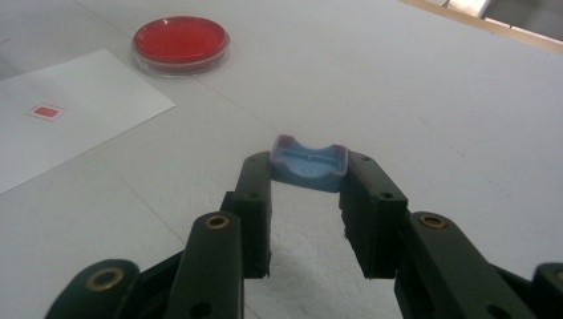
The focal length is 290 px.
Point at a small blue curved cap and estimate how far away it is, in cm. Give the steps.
Position in the image: (311, 169)
Edge pixels: (269, 156), (346, 171)
Size in the image = √((346 − 269)² + (171 − 156)²) = 78 px
Physical size ≈ 2.3 cm
Depth = focal length × physical size ÷ size in the image = 290 × 2.3 ÷ 78 = 8.6 cm
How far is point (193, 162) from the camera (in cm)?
17.4
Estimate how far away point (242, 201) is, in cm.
6.5
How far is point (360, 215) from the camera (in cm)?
7.7
